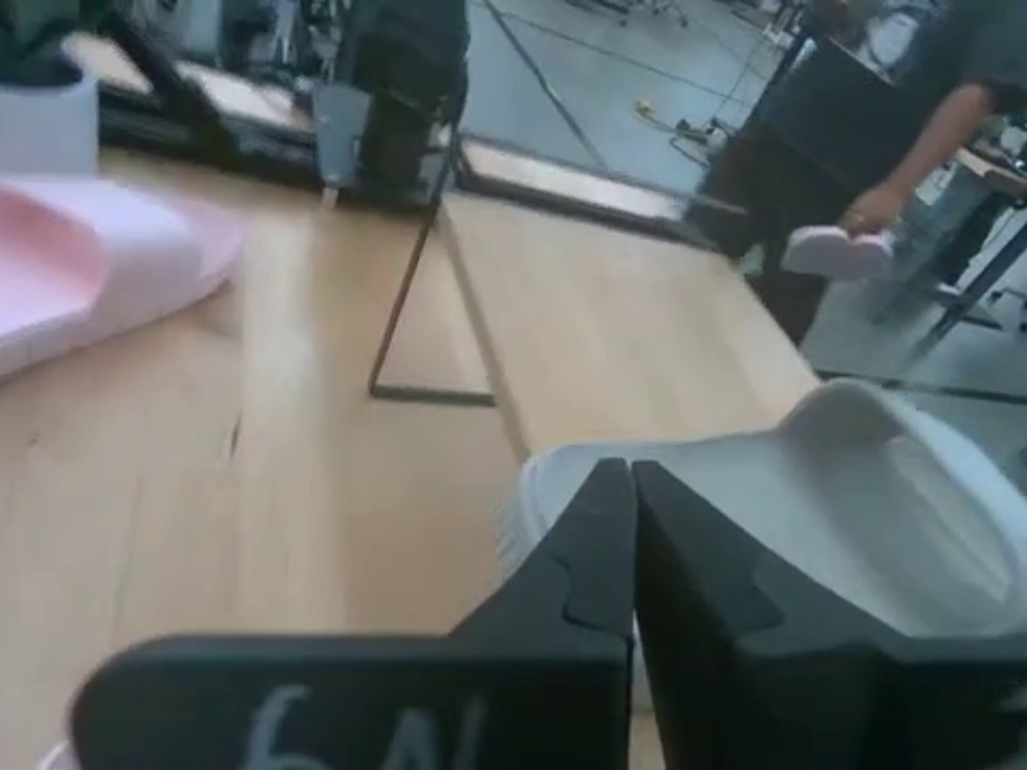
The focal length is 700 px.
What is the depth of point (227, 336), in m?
0.438
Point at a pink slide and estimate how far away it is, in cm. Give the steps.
Position in the image: (63, 259)
Endpoints: (10, 179), (74, 347)
Span in pixels = √((74 - 10)² + (347 - 179)²) = 180 px
Real span ≈ 9.5 cm
Depth = focal length · real span / span in pixels = 700 · 9.5 / 180 = 36.9 cm
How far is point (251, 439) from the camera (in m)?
0.388
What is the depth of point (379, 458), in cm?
41.8
